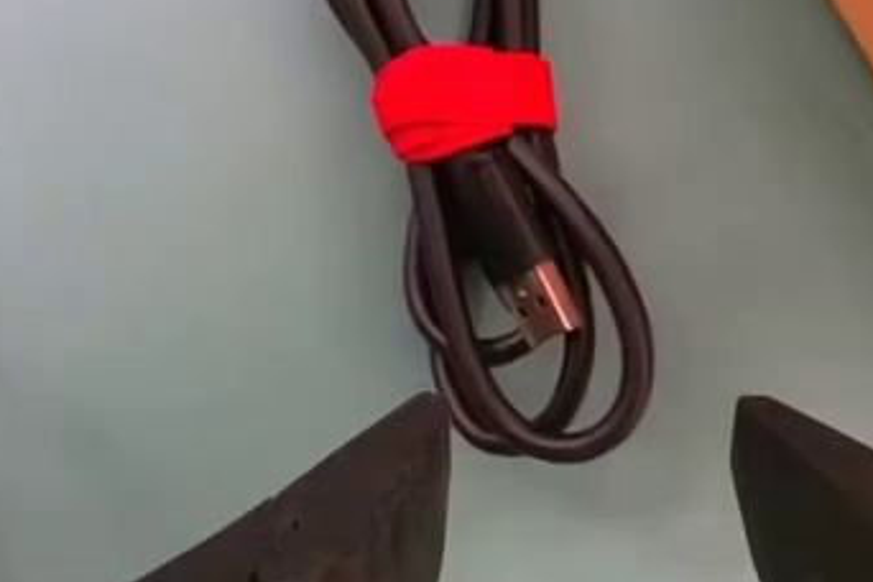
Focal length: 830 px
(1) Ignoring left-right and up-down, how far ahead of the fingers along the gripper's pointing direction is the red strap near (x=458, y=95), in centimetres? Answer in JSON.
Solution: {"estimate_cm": 4.9}
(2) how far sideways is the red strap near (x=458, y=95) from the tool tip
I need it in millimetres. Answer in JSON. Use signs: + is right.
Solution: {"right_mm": -21}
